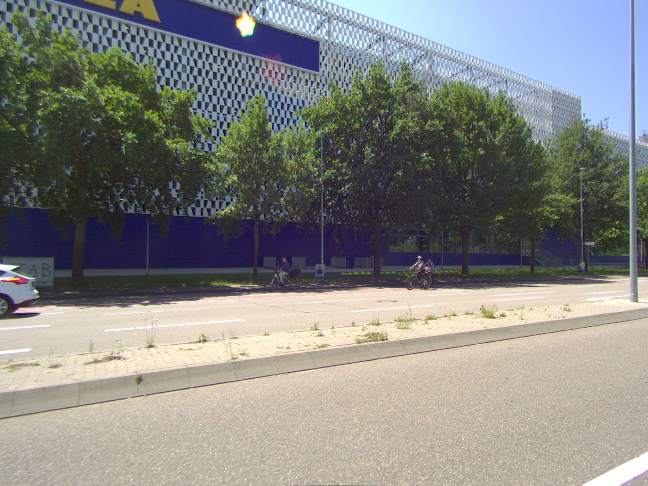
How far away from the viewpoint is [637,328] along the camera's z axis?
760 cm

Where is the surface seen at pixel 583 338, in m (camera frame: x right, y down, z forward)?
(4.39, 1.56, 6.64)

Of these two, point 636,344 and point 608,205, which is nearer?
point 636,344

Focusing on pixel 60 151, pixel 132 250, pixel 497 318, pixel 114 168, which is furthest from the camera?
pixel 132 250

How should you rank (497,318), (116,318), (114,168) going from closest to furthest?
(497,318) → (116,318) → (114,168)

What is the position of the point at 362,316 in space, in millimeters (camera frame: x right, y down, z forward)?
(899, 1647, 9234)

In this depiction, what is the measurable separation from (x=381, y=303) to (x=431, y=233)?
29.7 metres

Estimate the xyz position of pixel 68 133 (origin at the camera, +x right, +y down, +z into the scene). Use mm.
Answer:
(-11095, -4582, 17612)

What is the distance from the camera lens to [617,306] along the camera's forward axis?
30.4 feet

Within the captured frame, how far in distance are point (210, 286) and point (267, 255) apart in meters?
18.4

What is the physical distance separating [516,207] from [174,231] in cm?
3061

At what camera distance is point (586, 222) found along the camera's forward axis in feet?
145

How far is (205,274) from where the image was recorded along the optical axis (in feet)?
93.0

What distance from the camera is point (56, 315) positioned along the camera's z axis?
34.4ft

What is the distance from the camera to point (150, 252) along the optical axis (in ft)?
119

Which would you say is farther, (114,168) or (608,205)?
(608,205)

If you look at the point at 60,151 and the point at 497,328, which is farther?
the point at 60,151

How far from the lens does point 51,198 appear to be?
20.2 meters

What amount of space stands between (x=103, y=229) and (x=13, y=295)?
85.0 ft

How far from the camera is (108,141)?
21.9 m

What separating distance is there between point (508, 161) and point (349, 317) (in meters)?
30.7

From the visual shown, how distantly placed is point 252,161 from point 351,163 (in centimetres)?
710

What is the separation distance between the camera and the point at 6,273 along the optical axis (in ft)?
36.1
